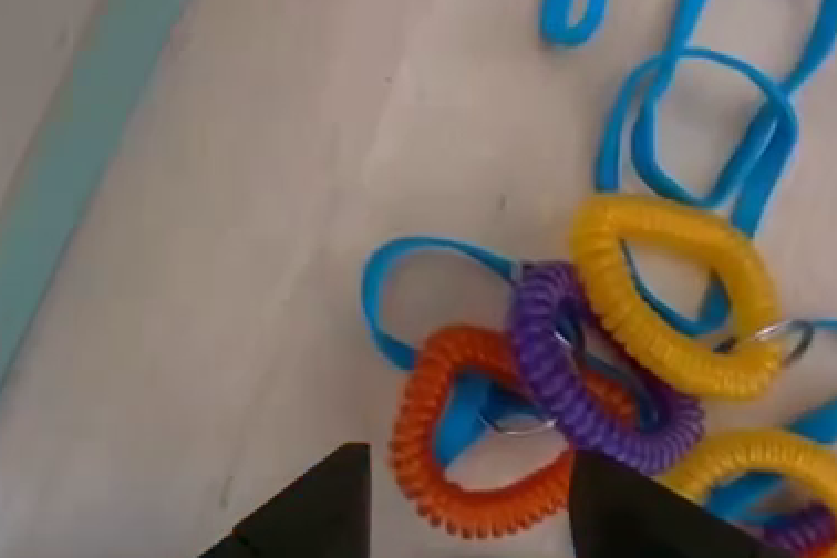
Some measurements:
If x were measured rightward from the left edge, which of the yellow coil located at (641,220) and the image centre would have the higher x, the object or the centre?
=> The object
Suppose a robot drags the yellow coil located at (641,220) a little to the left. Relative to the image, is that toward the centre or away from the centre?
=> Toward the centre
